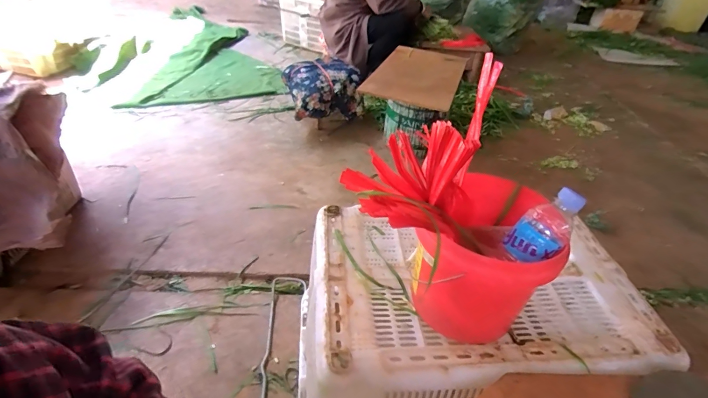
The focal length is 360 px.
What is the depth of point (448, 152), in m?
0.426
